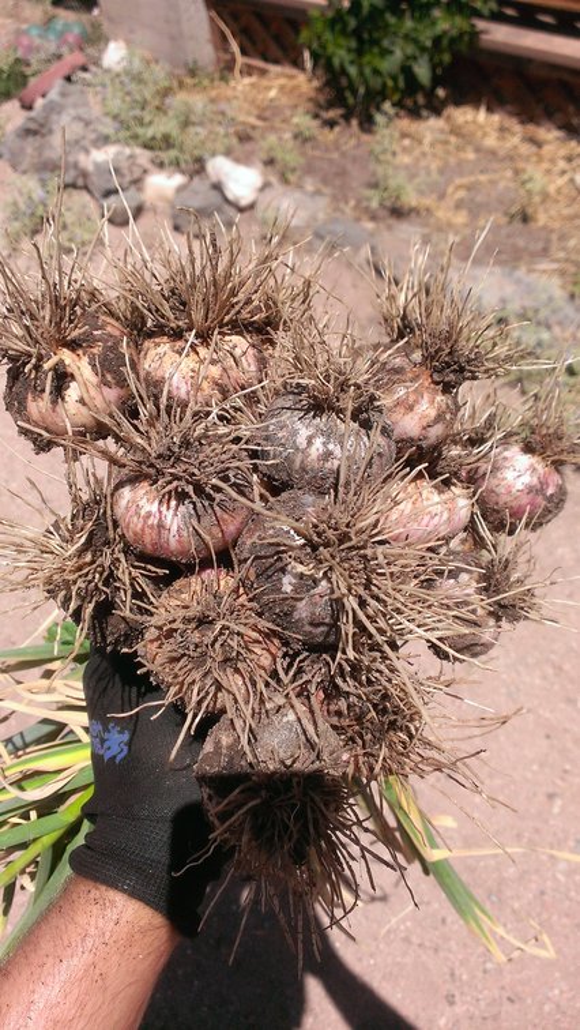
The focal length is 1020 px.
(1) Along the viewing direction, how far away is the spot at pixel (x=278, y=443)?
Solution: 19.0 in
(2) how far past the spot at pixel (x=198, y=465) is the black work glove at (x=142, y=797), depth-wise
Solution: 3.6 in
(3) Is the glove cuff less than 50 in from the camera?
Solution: yes
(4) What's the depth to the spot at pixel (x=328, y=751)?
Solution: 19.0 in
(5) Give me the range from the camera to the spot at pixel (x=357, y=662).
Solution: 18.9 in
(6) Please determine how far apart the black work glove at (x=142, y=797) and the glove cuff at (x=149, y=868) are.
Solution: 1.6 in
